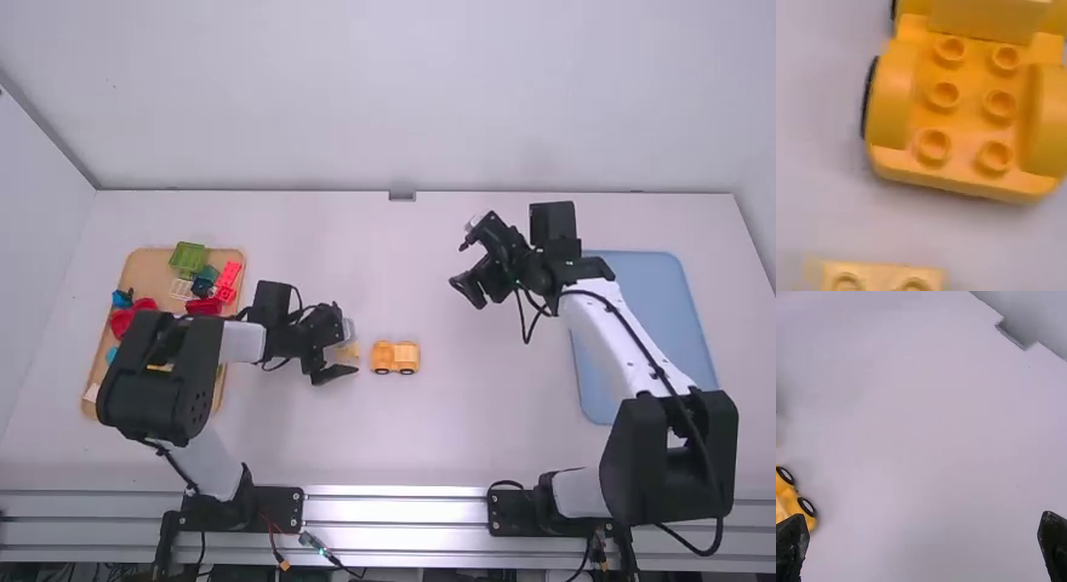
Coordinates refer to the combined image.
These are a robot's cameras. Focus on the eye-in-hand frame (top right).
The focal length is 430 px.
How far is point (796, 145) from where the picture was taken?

Depth: 14.0 cm.

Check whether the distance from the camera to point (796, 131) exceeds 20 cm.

No

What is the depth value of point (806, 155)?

About 13.8 cm.

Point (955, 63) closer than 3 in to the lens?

No

